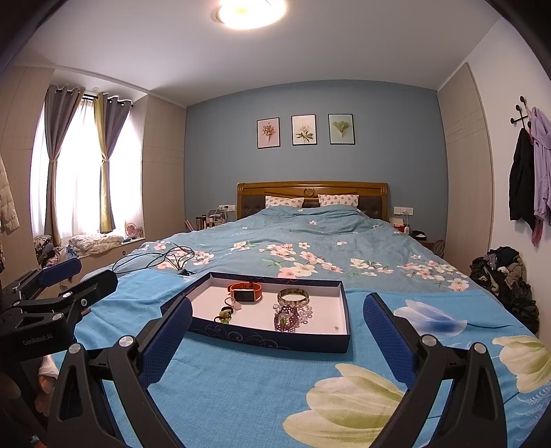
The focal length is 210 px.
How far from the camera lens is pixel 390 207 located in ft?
7.175

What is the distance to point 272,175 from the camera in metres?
2.515

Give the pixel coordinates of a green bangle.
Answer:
[293,295]

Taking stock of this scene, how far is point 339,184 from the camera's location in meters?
2.239

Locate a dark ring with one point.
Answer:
[227,310]

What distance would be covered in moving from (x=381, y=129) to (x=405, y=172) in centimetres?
58.2

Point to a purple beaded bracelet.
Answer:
(288, 317)

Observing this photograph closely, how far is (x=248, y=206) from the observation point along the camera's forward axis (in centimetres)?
256.2

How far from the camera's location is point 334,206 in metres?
2.067

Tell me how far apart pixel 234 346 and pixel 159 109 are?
307.8 cm

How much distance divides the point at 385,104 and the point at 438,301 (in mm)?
2566

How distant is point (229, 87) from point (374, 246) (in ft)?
8.634

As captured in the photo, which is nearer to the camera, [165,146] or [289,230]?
[289,230]

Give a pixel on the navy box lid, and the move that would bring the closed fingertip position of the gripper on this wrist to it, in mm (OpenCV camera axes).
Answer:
(269, 339), offset (-11, 100, 133)

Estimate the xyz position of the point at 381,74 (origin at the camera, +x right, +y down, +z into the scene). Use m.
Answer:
(1.247, -1.946, 1.706)

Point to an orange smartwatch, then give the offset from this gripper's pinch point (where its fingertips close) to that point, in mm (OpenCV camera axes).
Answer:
(246, 293), offset (-58, 68, 266)

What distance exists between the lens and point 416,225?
212.9 centimetres

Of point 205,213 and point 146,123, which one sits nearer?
point 146,123

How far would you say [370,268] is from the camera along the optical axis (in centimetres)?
83.0

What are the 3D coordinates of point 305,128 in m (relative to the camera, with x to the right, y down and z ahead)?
(0.349, -1.331, 2.284)

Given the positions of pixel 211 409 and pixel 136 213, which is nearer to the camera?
pixel 211 409

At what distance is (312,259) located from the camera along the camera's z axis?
0.908m
